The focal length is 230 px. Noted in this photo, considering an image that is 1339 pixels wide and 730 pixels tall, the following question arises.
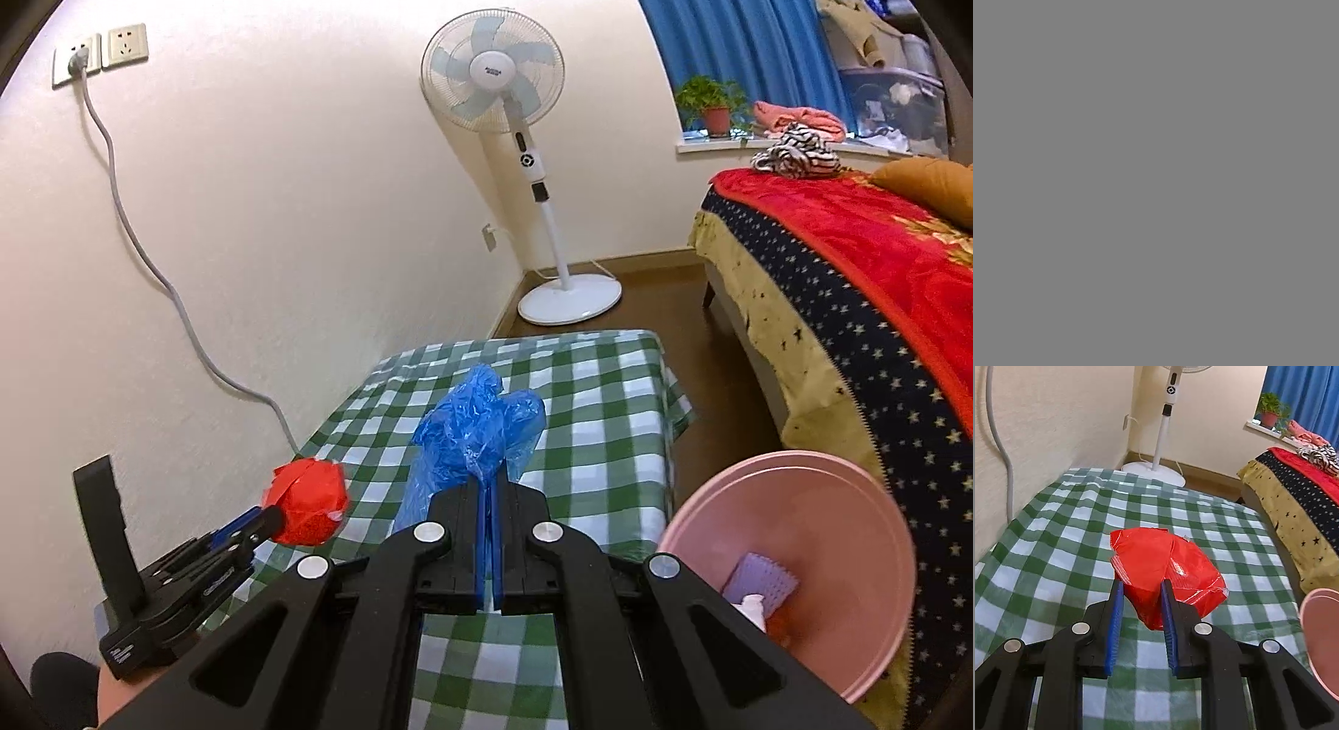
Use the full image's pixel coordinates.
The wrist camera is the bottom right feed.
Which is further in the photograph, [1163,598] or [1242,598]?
[1242,598]

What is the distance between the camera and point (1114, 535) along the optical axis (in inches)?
5.89

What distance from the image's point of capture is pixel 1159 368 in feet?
3.496

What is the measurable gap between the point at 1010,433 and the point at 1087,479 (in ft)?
0.749

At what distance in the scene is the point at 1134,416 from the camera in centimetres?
126.7

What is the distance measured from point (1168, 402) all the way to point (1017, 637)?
4.018ft

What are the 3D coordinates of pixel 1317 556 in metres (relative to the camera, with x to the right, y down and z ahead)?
(0.448, 0.032, 0.512)

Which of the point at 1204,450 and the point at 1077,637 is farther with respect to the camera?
the point at 1204,450

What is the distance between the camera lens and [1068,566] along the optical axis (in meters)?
0.274

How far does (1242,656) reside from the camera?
0.068 meters

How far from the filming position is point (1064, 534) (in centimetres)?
31.5

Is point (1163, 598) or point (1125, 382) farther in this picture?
point (1125, 382)

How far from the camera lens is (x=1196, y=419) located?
1.262m

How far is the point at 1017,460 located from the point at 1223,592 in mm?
327

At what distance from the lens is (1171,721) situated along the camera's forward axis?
0.542 feet

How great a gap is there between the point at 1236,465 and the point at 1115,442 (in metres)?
0.918

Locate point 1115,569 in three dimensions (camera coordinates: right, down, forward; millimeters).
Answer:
(-23, 12, 127)
